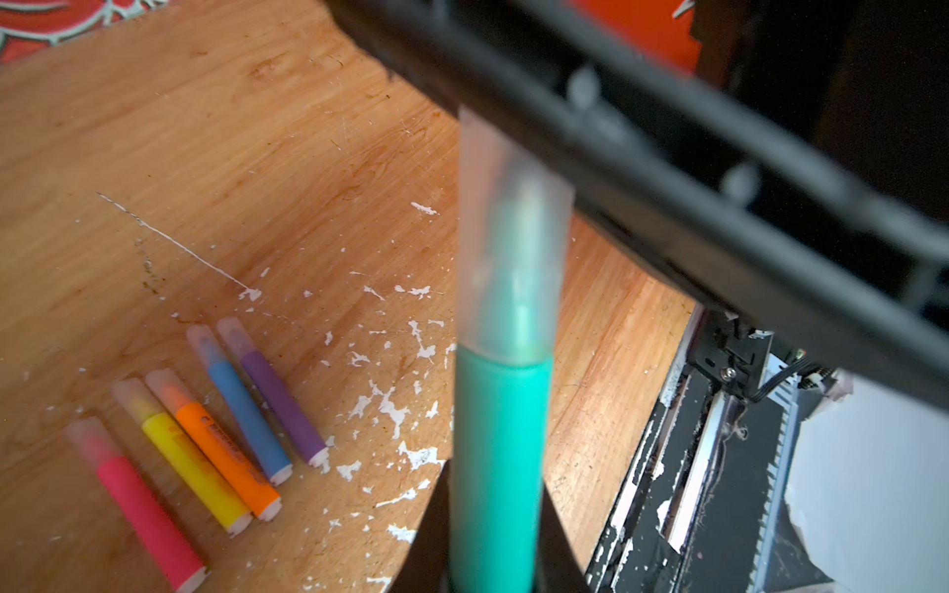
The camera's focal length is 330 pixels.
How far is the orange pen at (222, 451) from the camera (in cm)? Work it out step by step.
Real size ≈ 13.5 cm
Opposite edges: (155, 370), (275, 514)
Size in pixels = sqrt((275 - 155)^2 + (514 - 370)^2) = 187 px
Distance from the camera = focal length * real size / size in pixels = 330 * 13.5 / 187 = 23.8 cm
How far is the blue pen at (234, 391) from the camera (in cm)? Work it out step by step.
Real size ≈ 13.5 cm
Opposite edges: (196, 325), (285, 480)
Size in pixels = sqrt((285 - 196)^2 + (480 - 325)^2) = 179 px
Distance from the camera = focal length * real size / size in pixels = 330 * 13.5 / 179 = 24.9 cm
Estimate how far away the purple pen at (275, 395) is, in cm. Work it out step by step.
Real size ≈ 13.6 cm
Opposite edges: (222, 319), (323, 463)
Size in pixels = sqrt((323 - 222)^2 + (463 - 319)^2) = 176 px
Distance from the camera = focal length * real size / size in pixels = 330 * 13.6 / 176 = 25.5 cm
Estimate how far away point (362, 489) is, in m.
0.250
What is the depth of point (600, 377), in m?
0.316
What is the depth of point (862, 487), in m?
0.316
